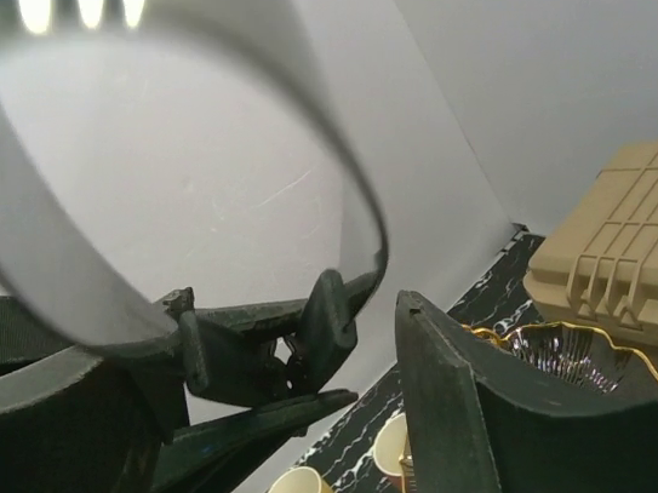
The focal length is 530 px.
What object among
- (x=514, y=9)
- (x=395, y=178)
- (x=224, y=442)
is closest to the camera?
(x=224, y=442)

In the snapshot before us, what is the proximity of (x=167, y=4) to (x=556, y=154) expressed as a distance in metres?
0.584

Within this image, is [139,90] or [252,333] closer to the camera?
[252,333]

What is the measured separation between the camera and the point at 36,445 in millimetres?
68

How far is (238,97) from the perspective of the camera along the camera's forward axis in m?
0.719

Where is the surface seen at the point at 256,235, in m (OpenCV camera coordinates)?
(-0.106, -0.016, 0.761)

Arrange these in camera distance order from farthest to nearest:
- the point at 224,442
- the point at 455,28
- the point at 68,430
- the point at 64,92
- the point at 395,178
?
the point at 395,178, the point at 455,28, the point at 64,92, the point at 224,442, the point at 68,430

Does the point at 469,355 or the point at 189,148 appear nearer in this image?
the point at 469,355

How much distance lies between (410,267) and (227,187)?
0.346 metres

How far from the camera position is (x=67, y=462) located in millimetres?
75

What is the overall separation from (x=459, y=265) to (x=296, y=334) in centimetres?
80.8

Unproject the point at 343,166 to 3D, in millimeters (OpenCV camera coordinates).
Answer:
(22, -123, 809)

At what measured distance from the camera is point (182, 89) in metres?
0.683

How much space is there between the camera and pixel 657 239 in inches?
17.45

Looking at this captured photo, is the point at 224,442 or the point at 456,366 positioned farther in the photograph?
the point at 224,442

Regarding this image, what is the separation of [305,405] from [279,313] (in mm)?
31

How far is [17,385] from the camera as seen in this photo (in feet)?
0.253

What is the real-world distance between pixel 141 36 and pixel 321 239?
37.4 cm

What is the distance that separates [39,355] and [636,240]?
467mm

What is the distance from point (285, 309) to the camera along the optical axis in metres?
0.177

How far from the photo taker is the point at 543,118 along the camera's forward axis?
2.482ft

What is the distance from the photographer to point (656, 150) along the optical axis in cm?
54.2

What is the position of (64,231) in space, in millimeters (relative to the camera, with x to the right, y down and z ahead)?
(-330, -18, 645)
